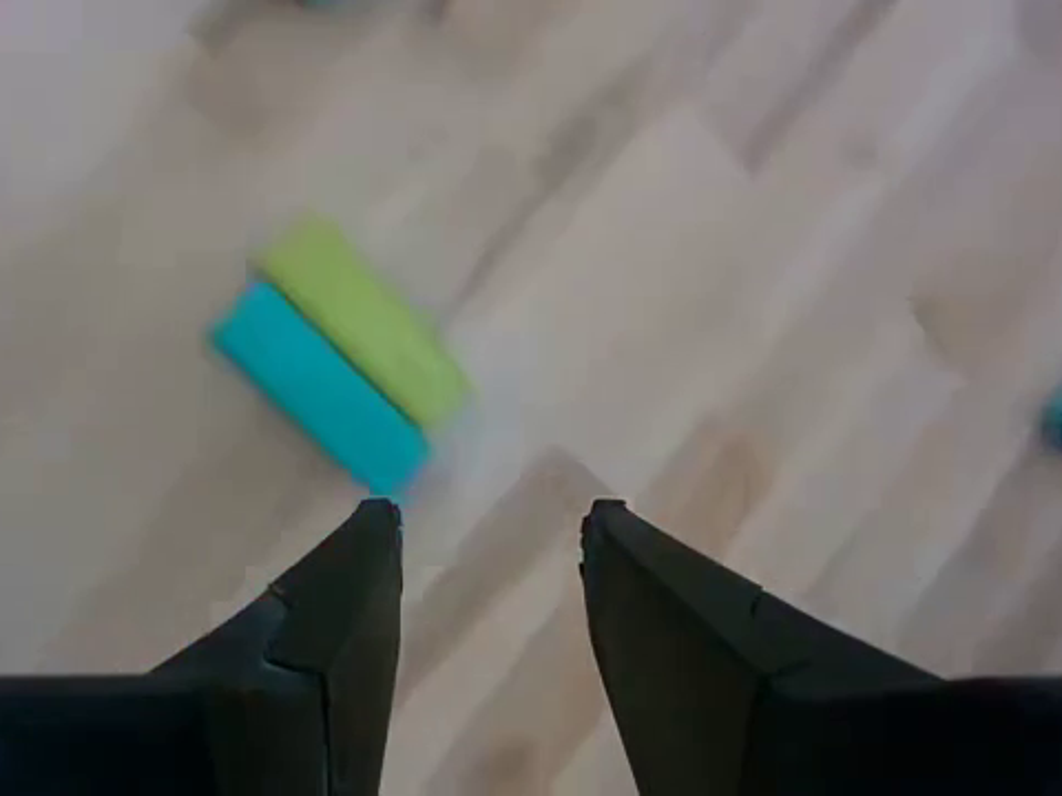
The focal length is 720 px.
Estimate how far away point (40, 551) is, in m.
0.217
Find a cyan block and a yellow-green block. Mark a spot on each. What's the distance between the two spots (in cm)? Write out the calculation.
Cyan block: pixel (268, 339), depth ~ 21.6 cm
Yellow-green block: pixel (341, 297), depth ~ 22.2 cm
Gap in the image plane ~ 2.5 cm
Depth gap = 22.2 - 21.6 = 0.6 cm
Total distance = sqrt(gap in the image plane**2 + depth gap**2) = sqrt(2.5**2 + 0.6**2) = 2.6 cm
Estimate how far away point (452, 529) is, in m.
0.249
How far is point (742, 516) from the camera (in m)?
0.277
